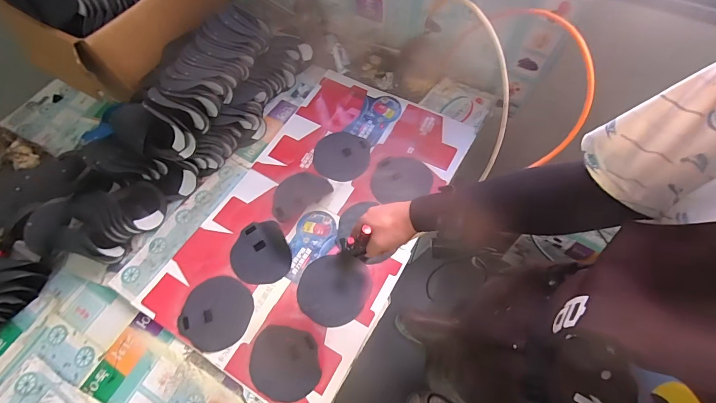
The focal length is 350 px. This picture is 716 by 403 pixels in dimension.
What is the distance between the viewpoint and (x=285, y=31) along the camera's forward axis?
117.7 cm

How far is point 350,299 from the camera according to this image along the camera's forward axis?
750mm

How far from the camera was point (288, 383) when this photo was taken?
67.1 cm

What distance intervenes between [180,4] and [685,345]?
1.109 meters

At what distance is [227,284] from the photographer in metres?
0.773

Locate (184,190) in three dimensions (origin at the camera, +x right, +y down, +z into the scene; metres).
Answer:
(-0.440, -0.027, 0.881)

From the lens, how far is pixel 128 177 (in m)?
0.842

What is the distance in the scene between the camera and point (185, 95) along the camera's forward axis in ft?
2.541

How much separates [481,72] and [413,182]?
16.07 inches

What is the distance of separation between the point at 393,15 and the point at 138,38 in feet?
2.186

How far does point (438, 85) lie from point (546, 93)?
0.283 m

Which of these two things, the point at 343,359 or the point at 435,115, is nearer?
the point at 343,359

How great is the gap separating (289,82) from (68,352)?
0.828 meters

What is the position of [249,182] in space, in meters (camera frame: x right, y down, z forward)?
(-0.279, -0.048, 0.894)

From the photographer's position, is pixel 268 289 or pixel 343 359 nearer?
pixel 343 359

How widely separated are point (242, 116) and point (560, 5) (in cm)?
76.9

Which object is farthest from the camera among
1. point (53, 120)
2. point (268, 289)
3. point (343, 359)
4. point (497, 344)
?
point (53, 120)

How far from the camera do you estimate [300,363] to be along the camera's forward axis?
26.92 inches

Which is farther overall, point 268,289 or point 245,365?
point 268,289

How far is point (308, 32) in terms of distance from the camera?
1.059 meters

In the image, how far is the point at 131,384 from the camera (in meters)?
0.696

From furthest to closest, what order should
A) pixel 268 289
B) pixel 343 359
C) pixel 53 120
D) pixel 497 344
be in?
1. pixel 53 120
2. pixel 268 289
3. pixel 343 359
4. pixel 497 344

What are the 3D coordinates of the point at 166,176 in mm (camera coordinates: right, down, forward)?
(-490, -64, 891)
